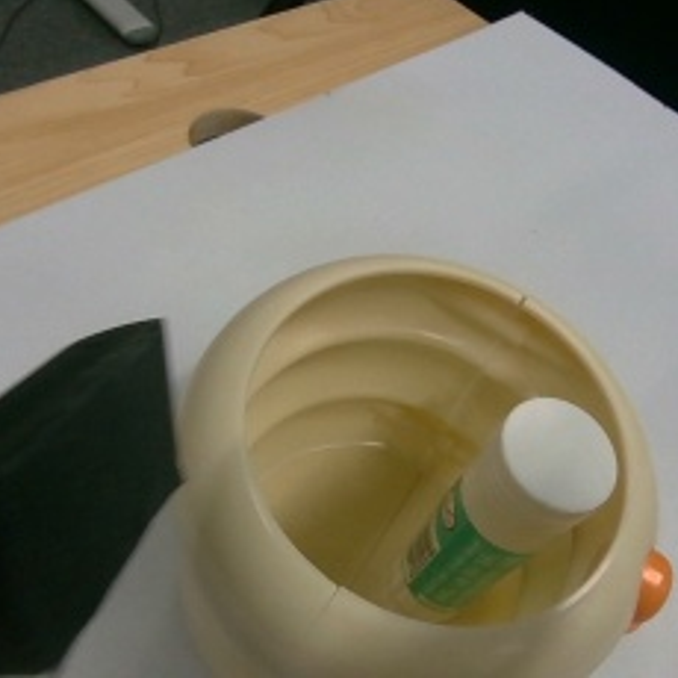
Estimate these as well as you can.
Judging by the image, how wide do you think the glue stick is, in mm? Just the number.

22

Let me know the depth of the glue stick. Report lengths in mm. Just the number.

125

